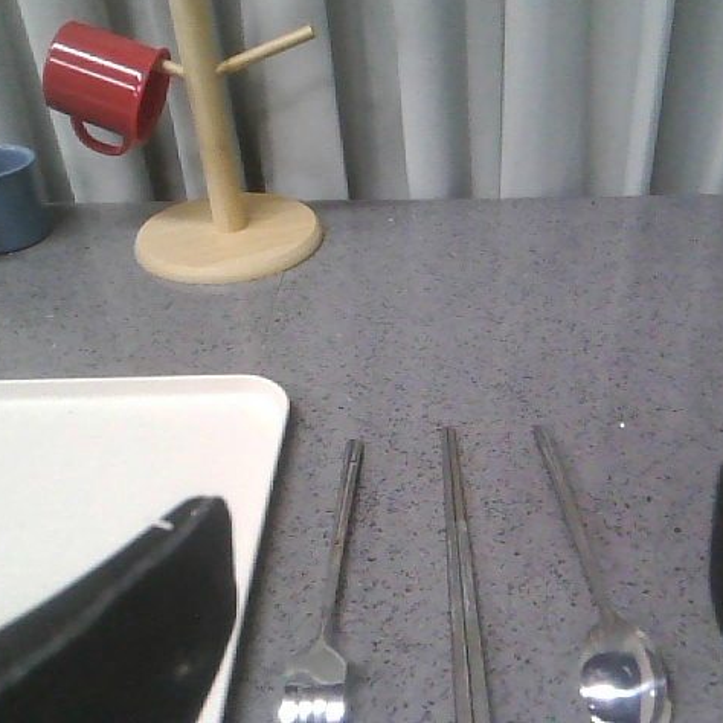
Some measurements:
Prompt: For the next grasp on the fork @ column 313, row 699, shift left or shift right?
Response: That's left.

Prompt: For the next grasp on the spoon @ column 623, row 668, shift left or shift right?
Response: That's right.

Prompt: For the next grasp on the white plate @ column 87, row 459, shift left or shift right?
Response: That's left.

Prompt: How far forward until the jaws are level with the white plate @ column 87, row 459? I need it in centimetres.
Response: Estimated 26.4 cm.

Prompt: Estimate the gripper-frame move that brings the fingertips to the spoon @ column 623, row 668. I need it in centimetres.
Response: It's 6.2 cm right, 16.9 cm down and 15.0 cm forward in the gripper's frame.

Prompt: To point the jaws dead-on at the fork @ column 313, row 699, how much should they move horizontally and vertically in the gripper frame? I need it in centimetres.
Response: To line the gripper up with the fork @ column 313, row 699 in its own frame, it should move 6.4 cm left and 17.0 cm down.

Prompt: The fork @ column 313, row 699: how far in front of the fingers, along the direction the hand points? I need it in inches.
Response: 5.3 in forward.

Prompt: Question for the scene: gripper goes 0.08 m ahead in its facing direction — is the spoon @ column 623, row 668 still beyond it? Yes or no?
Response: Yes.

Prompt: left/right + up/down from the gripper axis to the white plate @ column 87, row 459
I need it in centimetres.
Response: It's 21.0 cm left and 13.6 cm down.

